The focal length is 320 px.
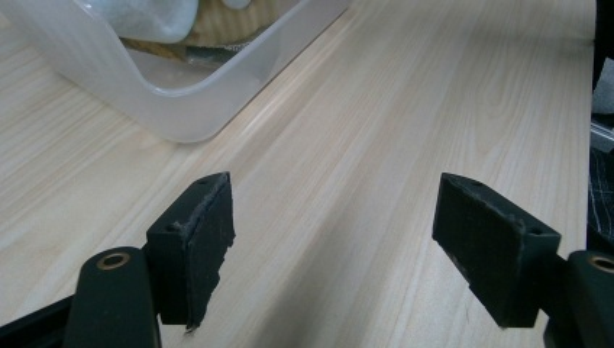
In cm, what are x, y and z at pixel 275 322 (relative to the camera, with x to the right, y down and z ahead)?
(-1.4, 6.8, 14.4)

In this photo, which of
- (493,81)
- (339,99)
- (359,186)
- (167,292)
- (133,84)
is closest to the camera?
(167,292)

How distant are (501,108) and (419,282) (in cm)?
15.6

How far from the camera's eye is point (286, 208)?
0.568ft

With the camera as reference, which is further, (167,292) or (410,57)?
(410,57)

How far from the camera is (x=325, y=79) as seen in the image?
0.228m

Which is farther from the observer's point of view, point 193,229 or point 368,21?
point 368,21

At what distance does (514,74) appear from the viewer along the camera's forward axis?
258 mm

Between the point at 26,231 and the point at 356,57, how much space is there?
0.231m

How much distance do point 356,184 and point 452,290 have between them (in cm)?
7.4

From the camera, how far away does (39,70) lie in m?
0.202

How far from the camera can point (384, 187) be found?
18.7 cm

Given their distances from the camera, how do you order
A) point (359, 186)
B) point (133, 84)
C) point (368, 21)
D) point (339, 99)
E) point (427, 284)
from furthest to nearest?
point (368, 21) → point (339, 99) → point (359, 186) → point (427, 284) → point (133, 84)

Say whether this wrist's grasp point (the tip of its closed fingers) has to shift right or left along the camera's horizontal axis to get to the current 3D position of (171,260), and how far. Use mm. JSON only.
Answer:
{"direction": "left", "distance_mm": 39}

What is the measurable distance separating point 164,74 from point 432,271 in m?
0.207

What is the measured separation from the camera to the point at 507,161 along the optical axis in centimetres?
20.9

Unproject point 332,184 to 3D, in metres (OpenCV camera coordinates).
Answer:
(0.015, 0.006, 0.184)

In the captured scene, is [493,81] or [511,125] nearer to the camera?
[511,125]

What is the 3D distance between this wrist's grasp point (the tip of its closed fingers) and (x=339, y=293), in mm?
65

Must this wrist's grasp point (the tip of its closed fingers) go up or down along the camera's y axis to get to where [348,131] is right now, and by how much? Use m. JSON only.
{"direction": "up", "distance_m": 0.036}

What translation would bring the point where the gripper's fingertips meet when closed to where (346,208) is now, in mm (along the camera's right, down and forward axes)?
(13, 12, 64)

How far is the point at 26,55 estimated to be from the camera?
0.207 meters

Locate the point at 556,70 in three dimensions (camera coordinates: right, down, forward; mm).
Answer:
(215, -89, 268)

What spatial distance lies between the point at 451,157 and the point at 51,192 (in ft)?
0.760

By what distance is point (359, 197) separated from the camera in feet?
0.596

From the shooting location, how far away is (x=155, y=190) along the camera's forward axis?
0.555ft

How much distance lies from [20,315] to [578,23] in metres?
0.479
